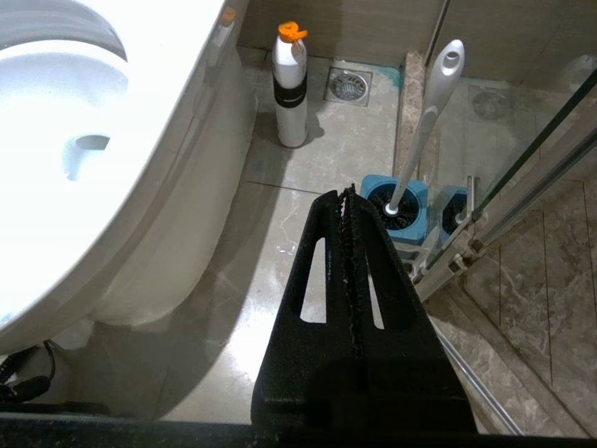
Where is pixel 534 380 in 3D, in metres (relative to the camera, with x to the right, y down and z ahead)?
(0.369, 0.245, 0.619)

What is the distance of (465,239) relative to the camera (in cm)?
42.2

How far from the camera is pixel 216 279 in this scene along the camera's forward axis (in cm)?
71.7

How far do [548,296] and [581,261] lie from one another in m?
0.105

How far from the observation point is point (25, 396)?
20.09 inches

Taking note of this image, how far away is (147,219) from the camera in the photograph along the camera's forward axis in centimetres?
41.1

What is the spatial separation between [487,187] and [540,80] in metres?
0.105

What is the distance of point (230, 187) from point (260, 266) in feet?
0.532

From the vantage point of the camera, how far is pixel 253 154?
822 mm

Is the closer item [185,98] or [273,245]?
[185,98]

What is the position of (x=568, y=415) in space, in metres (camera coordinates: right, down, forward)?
(0.413, 0.293, 0.604)

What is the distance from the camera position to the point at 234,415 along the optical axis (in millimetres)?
632

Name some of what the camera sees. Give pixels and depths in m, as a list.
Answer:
- orange cap (289, 32): 0.587 m
- floor drain (347, 86): 0.893 m

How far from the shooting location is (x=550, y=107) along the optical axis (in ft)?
0.941

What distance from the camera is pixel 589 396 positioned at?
0.612 metres

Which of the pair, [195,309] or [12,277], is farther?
[195,309]

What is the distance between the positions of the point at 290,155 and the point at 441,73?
478 mm

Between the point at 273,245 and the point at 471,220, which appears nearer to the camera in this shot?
the point at 471,220
